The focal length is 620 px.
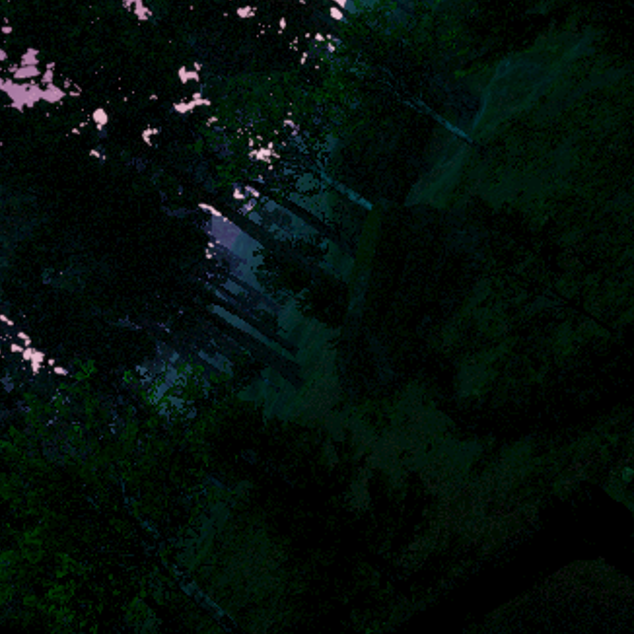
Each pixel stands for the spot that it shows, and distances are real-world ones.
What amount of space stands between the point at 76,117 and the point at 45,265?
38.1 ft

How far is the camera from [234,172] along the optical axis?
45.5m

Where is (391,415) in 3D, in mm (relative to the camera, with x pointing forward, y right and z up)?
(26435, 2803, -3850)

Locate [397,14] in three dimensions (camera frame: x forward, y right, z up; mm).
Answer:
(77545, 9885, 38222)

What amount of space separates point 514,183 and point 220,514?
2751cm

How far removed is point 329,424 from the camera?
109ft

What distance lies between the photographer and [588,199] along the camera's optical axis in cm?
2312

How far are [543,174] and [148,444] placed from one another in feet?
63.0

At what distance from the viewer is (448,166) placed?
159 ft

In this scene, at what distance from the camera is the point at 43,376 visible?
69.3 m

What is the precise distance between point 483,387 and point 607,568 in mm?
9136

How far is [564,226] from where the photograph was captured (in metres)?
23.6

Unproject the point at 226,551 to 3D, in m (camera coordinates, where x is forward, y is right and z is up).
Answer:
(31.96, -4.72, -11.55)

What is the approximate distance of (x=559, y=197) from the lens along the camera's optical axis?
25464mm

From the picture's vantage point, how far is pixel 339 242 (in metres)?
52.2

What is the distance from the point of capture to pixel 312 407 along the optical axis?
37033 millimetres

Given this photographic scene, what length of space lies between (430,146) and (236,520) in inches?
1470

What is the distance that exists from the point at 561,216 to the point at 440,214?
6959 millimetres
